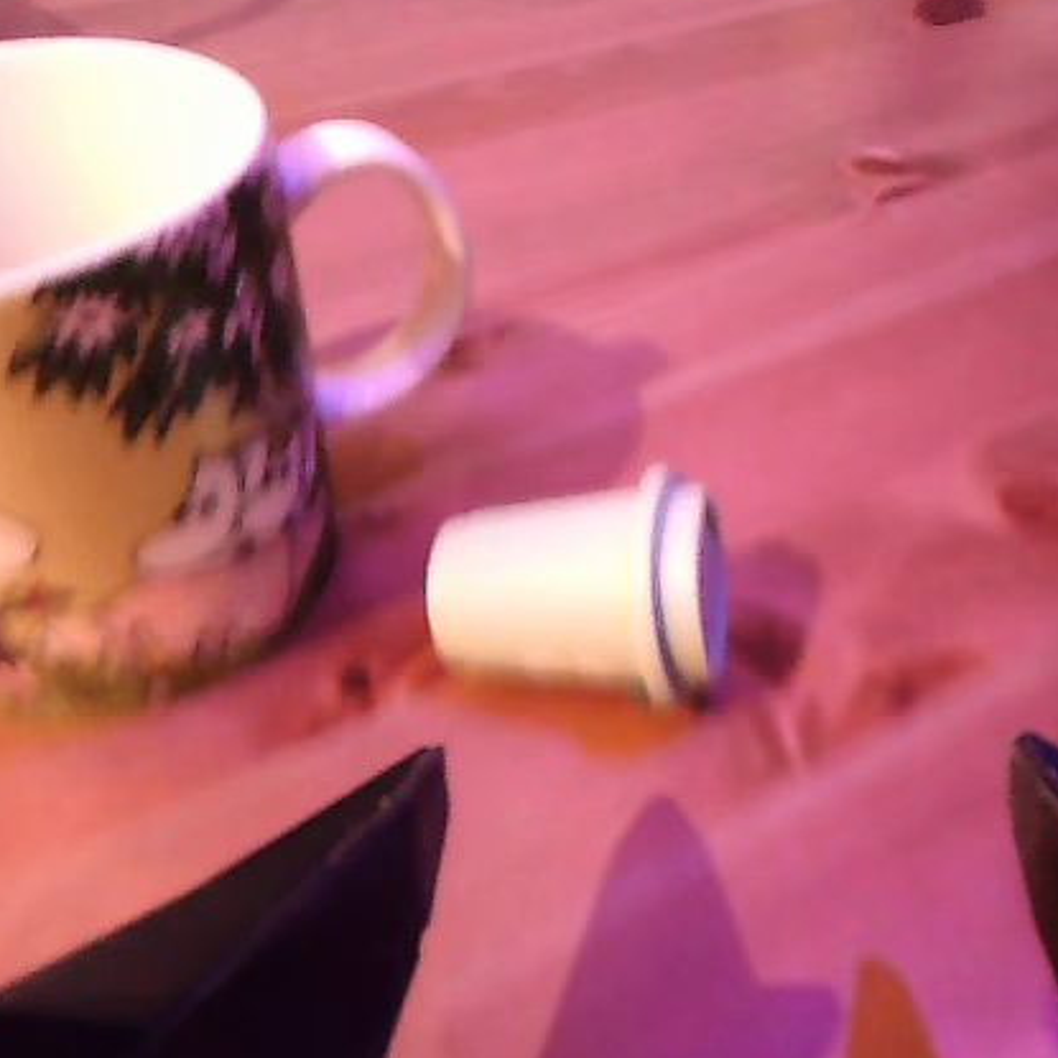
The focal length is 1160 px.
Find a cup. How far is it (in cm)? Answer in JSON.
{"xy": [98, 500], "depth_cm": 15.5}
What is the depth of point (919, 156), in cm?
33.9
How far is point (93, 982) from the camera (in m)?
0.084
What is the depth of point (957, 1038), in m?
0.148
